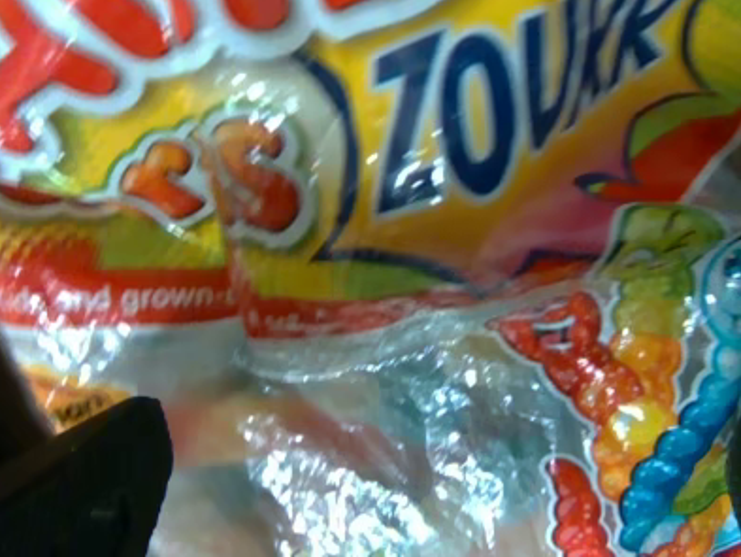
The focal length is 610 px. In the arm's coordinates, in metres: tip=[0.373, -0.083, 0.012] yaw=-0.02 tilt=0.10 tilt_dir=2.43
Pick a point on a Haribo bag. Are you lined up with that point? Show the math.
Haribo bag: at (374, 201)
Spot straight below the gripper: (438, 435)
Error right in the picture ≈ -0.008 m
Error up in the picture ≈ 0.041 m
Picture right, in the arm's axes = (cos(yaw), sin(yaw)) = (cos(-0.02), sin(-0.02)) = (1.000, -0.020)
Picture up, in the arm's axes = (-sin(yaw), cos(yaw)) = (0.020, 1.000)
Move = error right * picture right + error up * picture up = -0.008 * (1.000, -0.020) + 0.041 * (0.020, 1.000) = (-0.007, 0.041) m
Goal = tip + move = (0.373, -0.083) + (-0.007, 0.041) = (0.366, -0.042) m
Length of the move = sqrt((-0.007)^2 + 0.041^2) = 0.042 m
Lined up (within 0.02 m)? 0.042 >= 0.02, so no
